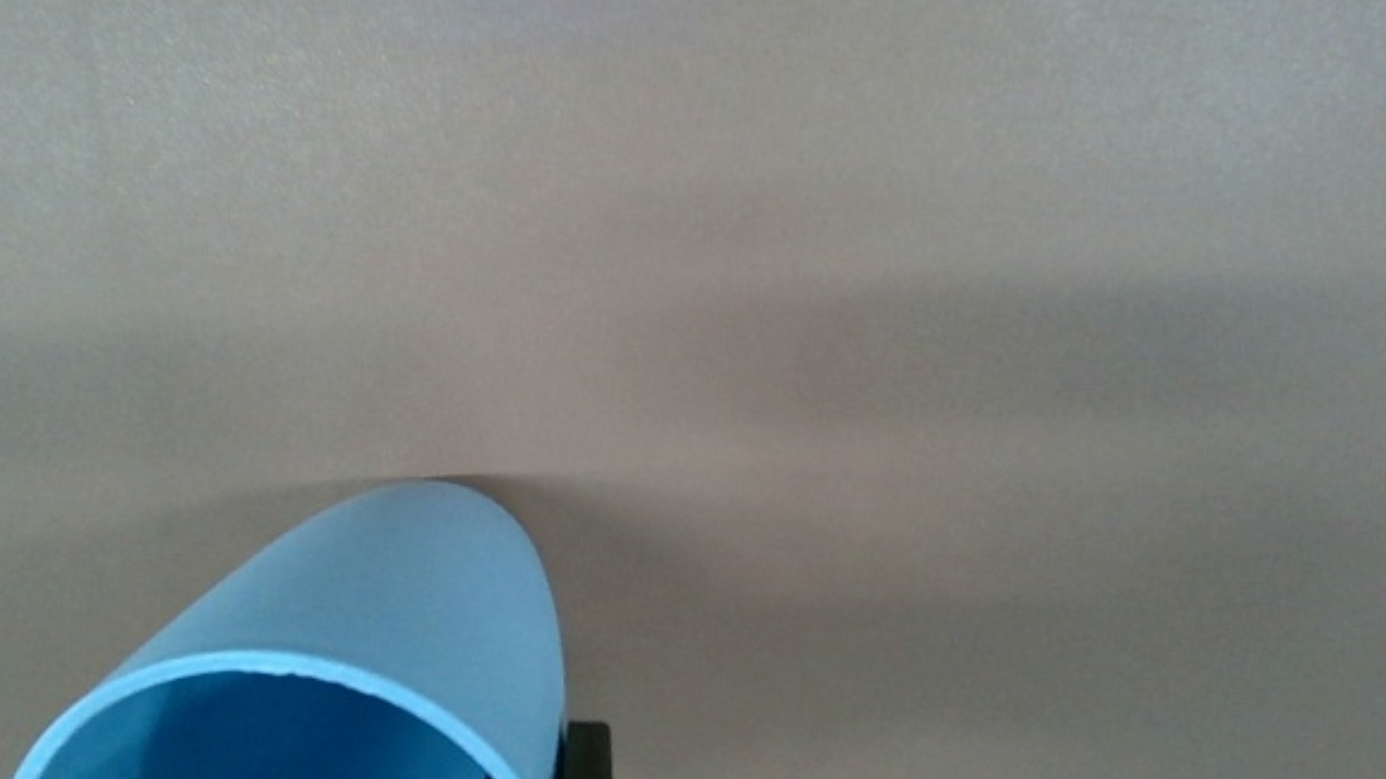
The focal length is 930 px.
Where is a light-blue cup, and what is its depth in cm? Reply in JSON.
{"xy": [370, 672], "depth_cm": 11.6}
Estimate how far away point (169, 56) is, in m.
0.195
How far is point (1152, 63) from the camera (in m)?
0.189
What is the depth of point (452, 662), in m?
0.129
